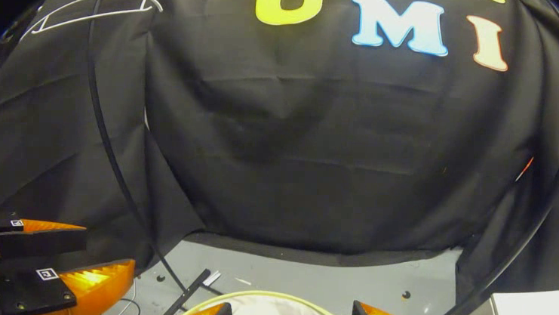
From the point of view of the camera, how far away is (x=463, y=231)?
914 millimetres

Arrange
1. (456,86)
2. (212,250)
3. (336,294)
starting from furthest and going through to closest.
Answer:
(212,250) → (336,294) → (456,86)

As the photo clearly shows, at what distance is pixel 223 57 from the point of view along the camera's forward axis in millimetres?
830

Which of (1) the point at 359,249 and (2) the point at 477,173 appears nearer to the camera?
(2) the point at 477,173

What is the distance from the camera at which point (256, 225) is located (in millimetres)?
1047

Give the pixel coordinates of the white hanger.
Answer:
[93, 8]

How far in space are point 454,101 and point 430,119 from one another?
0.427ft

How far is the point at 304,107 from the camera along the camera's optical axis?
81.9 centimetres

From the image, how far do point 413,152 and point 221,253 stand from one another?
100.4cm

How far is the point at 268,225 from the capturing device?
3.389ft

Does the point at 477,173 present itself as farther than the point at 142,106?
No

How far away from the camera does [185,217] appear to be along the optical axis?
108.7 centimetres

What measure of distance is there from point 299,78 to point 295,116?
15.3cm

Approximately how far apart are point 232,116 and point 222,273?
0.787 m

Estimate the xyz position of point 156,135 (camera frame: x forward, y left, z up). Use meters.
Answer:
(0.976, 0.541, 0.135)

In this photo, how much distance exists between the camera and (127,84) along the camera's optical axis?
32.66 inches

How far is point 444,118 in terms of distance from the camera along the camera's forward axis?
2.307 feet

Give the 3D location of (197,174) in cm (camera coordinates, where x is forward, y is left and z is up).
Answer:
(101.1, 35.8, -7.0)
